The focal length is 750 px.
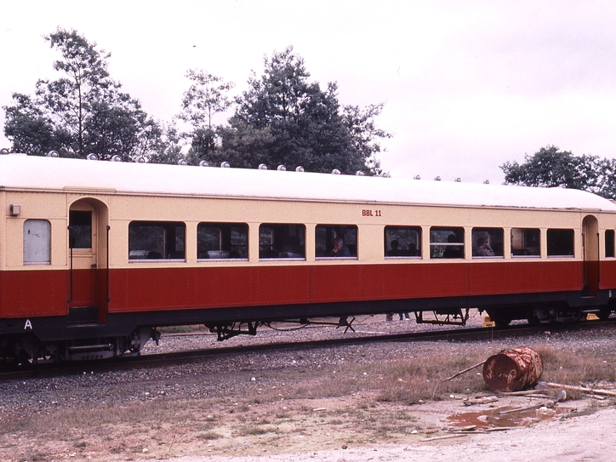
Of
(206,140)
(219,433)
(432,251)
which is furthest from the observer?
(206,140)

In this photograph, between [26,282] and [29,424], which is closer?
[29,424]

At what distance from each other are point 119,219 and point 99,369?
96.7 inches

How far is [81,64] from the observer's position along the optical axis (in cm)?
3031

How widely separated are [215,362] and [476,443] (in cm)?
680

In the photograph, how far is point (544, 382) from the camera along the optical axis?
10.2 m

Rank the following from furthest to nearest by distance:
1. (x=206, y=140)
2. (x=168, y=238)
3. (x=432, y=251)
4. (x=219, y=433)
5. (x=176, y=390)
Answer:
(x=206, y=140) > (x=432, y=251) > (x=168, y=238) > (x=176, y=390) > (x=219, y=433)

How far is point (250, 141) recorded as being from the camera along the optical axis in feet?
103

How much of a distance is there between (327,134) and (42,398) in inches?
1035

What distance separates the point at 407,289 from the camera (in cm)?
1551

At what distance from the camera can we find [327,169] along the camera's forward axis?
113 feet

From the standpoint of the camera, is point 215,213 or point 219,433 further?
point 215,213

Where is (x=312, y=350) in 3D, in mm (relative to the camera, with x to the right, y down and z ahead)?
(88, 2244, 14197)

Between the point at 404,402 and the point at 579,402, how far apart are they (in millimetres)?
2079

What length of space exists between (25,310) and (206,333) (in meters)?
8.15

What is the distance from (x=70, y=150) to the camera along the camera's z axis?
96.8 ft

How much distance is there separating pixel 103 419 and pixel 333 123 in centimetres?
2829

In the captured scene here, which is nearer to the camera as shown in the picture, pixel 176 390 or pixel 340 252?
pixel 176 390

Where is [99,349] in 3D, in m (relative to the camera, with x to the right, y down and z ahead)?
(-3.44, 1.96, 12.44)

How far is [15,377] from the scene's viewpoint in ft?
38.2

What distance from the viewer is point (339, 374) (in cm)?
1137

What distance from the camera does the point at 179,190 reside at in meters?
12.8

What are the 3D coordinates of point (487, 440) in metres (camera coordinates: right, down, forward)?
(1.66, 1.93, 6.96)
